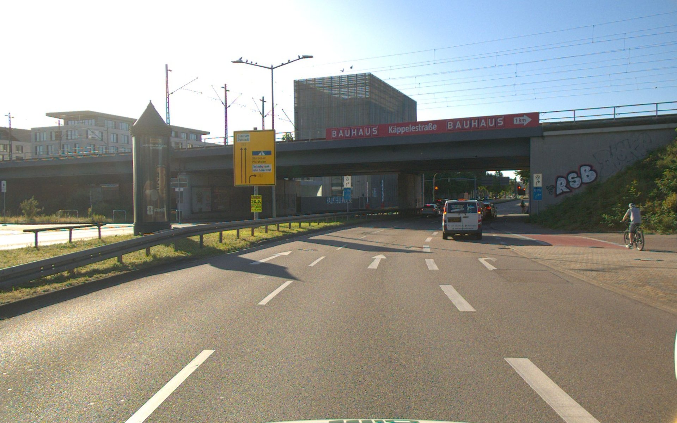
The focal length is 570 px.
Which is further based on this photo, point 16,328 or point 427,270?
point 427,270

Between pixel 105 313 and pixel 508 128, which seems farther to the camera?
pixel 508 128

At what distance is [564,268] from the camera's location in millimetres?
16592

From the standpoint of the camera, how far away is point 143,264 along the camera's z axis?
1355 centimetres

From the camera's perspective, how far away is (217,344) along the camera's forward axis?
258 inches

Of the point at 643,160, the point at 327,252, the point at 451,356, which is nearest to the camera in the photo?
the point at 451,356

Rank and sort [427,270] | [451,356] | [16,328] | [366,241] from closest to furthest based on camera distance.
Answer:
[451,356]
[16,328]
[427,270]
[366,241]

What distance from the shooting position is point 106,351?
6049 millimetres

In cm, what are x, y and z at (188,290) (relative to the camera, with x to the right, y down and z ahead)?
(-294, 148, 1079)

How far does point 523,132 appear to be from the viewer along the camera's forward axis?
4220 cm

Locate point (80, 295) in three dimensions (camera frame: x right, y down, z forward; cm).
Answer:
(-449, 141, 968)

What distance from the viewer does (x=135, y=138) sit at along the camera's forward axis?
23.5 meters

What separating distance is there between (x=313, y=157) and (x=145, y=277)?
135ft

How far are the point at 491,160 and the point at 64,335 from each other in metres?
44.0

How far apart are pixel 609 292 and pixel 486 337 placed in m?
5.44

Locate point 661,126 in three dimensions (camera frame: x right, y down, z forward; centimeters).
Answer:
(2113, -522, 3792)

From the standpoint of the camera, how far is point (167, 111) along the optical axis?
58.1 metres

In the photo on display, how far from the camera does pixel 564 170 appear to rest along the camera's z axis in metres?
41.2

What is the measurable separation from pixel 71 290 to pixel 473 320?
21.7ft

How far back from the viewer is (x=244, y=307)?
29.7 feet

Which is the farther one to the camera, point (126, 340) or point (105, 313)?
point (105, 313)

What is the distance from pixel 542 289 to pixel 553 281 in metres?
1.55

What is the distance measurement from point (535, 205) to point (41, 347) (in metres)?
39.9
